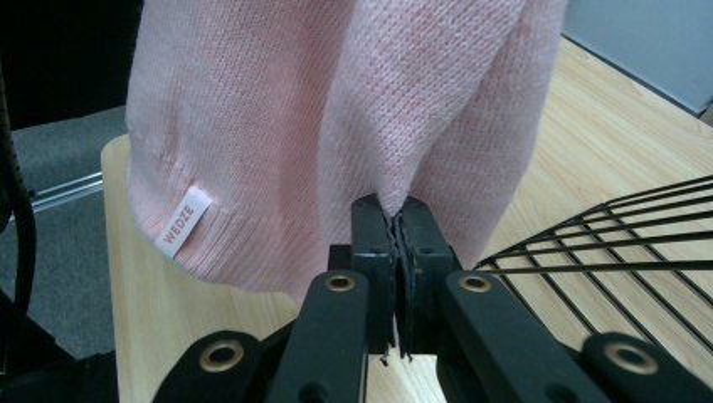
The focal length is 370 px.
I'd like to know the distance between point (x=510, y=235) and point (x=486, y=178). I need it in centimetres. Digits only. 21
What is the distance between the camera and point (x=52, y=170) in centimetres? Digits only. 126
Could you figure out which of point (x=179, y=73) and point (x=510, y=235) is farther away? point (x=510, y=235)
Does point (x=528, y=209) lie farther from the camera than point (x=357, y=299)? Yes.
